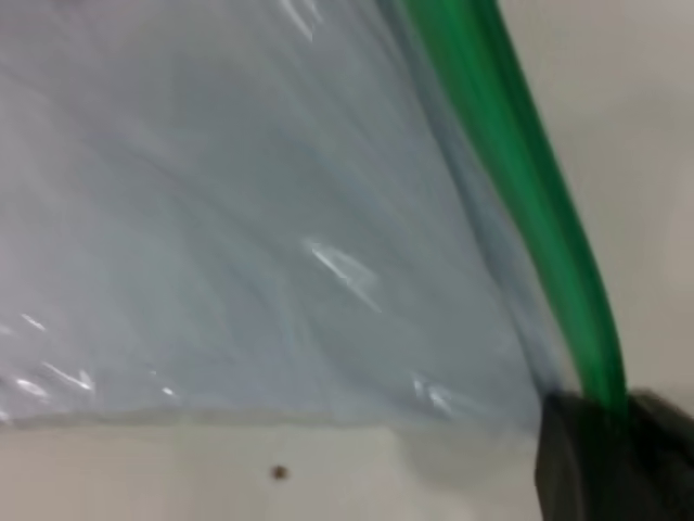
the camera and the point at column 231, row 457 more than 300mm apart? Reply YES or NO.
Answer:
NO.
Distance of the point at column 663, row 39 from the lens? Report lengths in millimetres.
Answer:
Roughly 209mm.
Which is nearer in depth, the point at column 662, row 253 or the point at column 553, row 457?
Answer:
The point at column 553, row 457.
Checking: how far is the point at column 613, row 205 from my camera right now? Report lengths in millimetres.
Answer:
Roughly 198mm.
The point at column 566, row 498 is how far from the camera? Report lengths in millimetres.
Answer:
Roughly 104mm.
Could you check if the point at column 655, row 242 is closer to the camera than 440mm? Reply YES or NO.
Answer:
YES.
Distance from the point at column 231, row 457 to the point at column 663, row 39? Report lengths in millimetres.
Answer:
Roughly 185mm.
